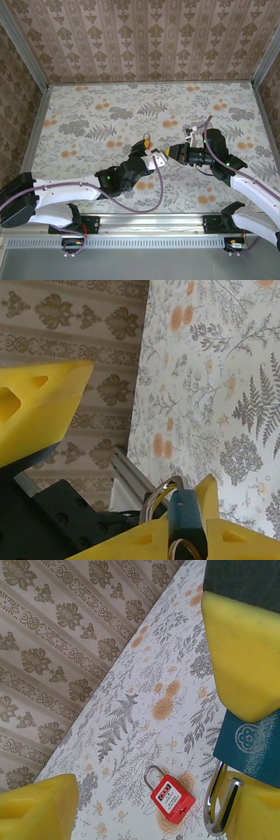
In this image, the depth of pixel x=56, y=547 is roughly 168 mm.
From the lens, pixel x=173, y=421 is about 546 mm away.
The distance from the camera to pixel x=196, y=401 is 480 mm.
The camera is separated from pixel x=104, y=366 by 767 mm.
